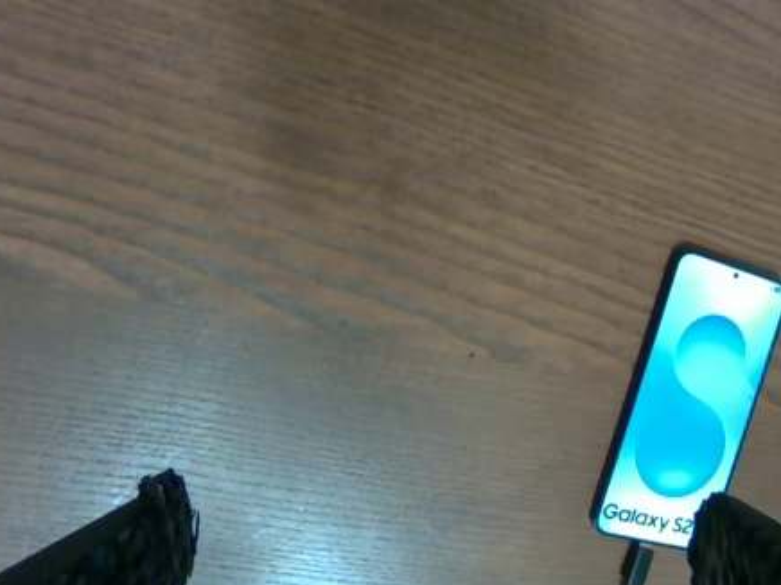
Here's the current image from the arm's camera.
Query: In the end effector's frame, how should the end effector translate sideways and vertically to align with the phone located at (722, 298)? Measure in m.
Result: 0.150 right, 0.052 down
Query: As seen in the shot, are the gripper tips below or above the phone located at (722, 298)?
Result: below
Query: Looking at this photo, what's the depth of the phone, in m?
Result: 0.310
